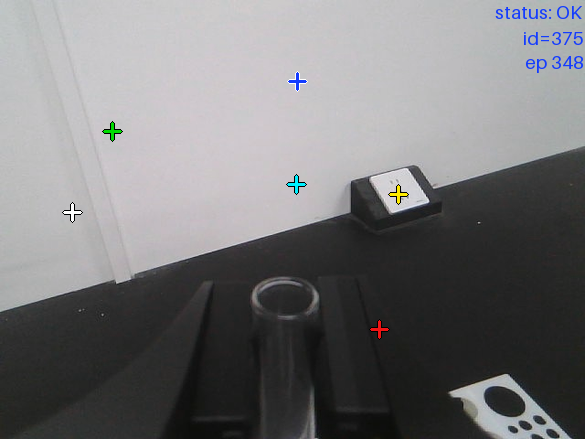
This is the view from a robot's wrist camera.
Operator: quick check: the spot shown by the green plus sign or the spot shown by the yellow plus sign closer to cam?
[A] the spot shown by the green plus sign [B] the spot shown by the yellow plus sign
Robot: [A]
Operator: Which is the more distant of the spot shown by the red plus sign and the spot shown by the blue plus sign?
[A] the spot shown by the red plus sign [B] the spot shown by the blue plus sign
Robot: [B]
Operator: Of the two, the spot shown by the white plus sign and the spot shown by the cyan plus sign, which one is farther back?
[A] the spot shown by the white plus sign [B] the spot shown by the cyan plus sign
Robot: [B]
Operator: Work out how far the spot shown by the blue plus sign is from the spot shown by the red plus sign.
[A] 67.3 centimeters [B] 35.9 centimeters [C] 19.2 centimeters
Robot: [A]
